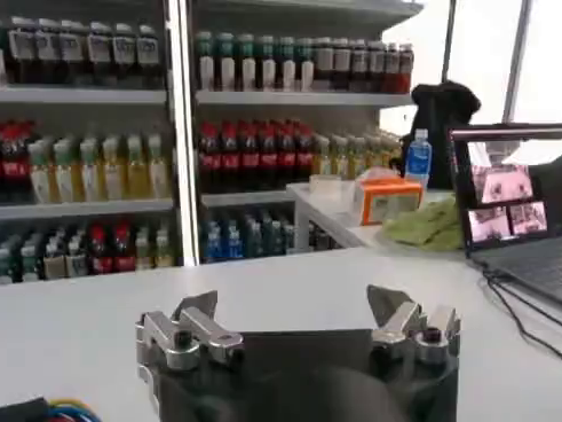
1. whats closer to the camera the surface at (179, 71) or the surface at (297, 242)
The surface at (179, 71)
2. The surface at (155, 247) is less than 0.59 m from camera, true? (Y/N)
N
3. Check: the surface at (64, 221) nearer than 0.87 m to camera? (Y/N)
N
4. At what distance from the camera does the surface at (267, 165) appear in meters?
1.42 m
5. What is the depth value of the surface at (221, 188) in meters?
1.40 m
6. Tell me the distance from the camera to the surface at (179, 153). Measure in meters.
1.19 m
